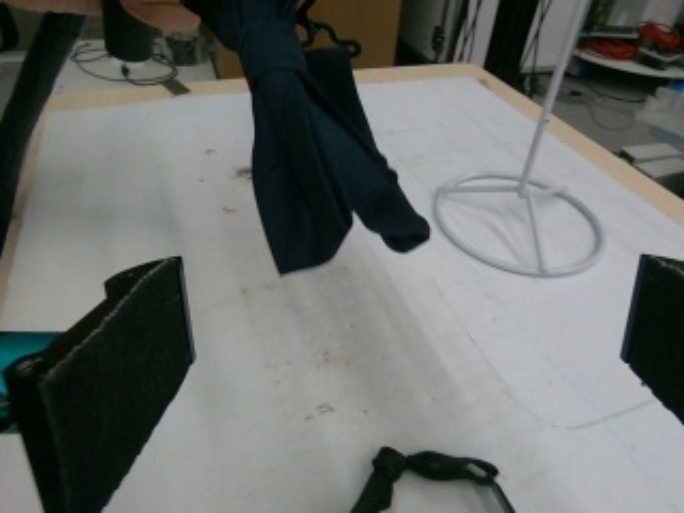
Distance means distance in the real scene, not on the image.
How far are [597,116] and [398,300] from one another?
2327mm

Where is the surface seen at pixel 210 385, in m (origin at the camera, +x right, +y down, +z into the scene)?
(-0.070, 0.070, 0.252)

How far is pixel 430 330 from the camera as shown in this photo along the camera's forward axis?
0.29 m

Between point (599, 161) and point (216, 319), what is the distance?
0.43 meters

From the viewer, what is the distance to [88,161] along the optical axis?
0.42 metres

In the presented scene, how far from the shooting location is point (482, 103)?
560 mm

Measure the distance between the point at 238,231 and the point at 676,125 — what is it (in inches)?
98.58

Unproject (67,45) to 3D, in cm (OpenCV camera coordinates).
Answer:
(-16.4, -12.6, 28.2)

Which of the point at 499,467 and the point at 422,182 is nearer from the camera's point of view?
the point at 499,467

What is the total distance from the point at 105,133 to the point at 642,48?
287.3cm

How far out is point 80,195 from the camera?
38.1 centimetres

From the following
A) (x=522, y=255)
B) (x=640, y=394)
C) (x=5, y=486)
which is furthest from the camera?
(x=522, y=255)

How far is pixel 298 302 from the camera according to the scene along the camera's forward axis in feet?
0.99

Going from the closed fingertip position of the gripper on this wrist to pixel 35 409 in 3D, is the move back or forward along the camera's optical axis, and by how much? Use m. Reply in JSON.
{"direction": "back", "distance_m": 0.060}

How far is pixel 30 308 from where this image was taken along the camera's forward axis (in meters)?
0.29

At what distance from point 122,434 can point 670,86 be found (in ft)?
9.88

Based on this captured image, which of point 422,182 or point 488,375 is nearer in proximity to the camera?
point 488,375

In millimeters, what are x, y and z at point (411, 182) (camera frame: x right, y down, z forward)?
(63, -66, 416)

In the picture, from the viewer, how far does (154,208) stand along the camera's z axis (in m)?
0.37

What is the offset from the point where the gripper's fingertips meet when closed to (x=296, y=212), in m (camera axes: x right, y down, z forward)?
(-0.028, -0.021, 0.044)

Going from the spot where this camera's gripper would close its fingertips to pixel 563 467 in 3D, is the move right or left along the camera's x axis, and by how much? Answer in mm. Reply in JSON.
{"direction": "right", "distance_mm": 97}

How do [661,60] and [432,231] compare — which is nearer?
[432,231]

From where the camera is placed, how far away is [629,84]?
8.287 ft

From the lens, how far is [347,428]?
0.776ft

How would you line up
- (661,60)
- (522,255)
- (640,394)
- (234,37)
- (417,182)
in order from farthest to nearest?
1. (661,60)
2. (417,182)
3. (522,255)
4. (640,394)
5. (234,37)

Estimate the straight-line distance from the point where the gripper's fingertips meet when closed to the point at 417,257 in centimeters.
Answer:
23.1
